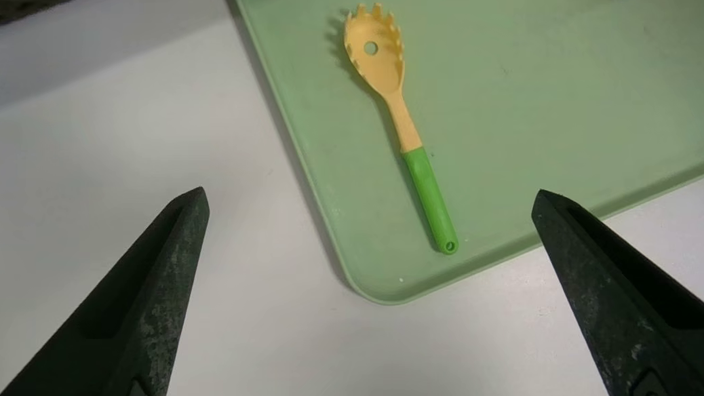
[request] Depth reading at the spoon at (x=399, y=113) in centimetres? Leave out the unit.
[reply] 29.5
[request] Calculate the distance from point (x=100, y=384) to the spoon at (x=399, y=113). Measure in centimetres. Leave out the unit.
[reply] 25.7
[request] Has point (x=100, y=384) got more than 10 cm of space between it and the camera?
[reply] No
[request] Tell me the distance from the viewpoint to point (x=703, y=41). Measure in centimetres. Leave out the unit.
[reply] 33.2
